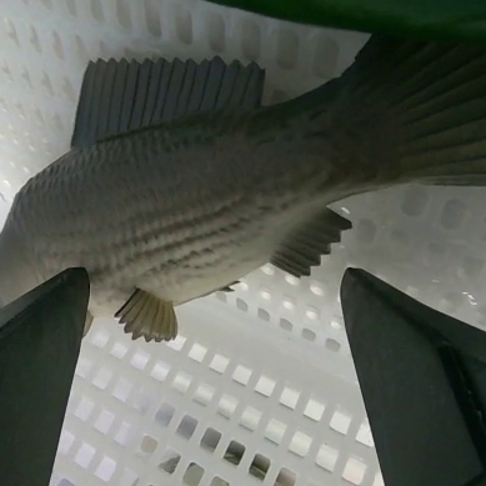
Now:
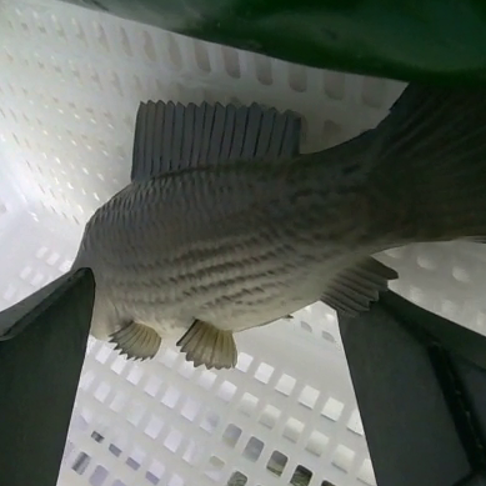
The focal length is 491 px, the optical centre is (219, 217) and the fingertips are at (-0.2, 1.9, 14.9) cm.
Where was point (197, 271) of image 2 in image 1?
[143, 235]
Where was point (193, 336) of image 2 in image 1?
[133, 306]
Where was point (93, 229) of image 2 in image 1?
[24, 198]
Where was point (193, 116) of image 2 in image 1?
[148, 73]
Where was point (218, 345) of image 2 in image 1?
[158, 316]
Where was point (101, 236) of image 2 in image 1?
[35, 204]
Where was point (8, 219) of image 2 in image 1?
out of view
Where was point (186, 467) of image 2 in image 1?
[118, 449]
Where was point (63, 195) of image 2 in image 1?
out of view
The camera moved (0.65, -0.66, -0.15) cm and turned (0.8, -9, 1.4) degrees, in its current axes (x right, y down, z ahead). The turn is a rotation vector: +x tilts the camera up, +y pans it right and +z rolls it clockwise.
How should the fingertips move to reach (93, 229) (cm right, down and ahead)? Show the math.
In image 1: (24, 198)
Lens distortion: small
Corrected for the turn = (24, 198) rotated by (-0.8, 9, -1.4) degrees = (108, 209)
Parallax in y = 209 − 229 = -20 px
Pixels from centre = 209 − 217 = -8 px
Depth = (focal length × move down − pixels from centre × move ahead) / parallax = (491 × (-0.66) − (-8) × (-0.15)) / (-20) = (-324.06 − 1.2) / (-20) = -325.26 / (-20) = 16.3 cm
Right of the camera = (x − centre x) × depth / focal length = (93 − 219) × 16.3 / 491 = -4.2 cm
Down from the camera = (y − centre y) × depth / focal length = (229 − 217) × 16.3 / 491 = 0.4 cm
From the fingertips = (right, down, depth) − fingertips = (-4.2, 0.4, 16.3) − (-0.2, 1.9, 14.9) = (-4.0, -1.5, 1.4) cm
Between the fingers? no
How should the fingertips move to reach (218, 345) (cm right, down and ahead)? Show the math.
In image 1: (158, 316)
Lens distortion: small
Corrected for the turn = (158, 316) rotated by (-0.8, 9, -1.4) degrees = (238, 323)
Parallax in y = 323 − 345 = -22 px
Pixels from centre = 323 − 217 = 106 px
Depth = (focal length × move down − pixels from centre × move ahead) / parallax = (491 × (-0.66) − 106 × (-0.15)) / (-22) = (-324.06 − (-15.9)) / (-22) = -308.16 / (-22) = 14.0 cm
Right of the camera = (x − centre x) × depth / focal length = (218 − 219) × 14.0 / 491 = 0.0 cm
Down from the camera = (y − centre y) × depth / focal length = (345 − 217) × 14.0 / 491 = 3.6 cm
From the fingertips = (right, down, depth) − fingertips = (0.0, 3.6, 14.0) − (-0.2, 1.9, 14.9) = (0.2, 1.7, -0.9) cm
Between the fingers? yes
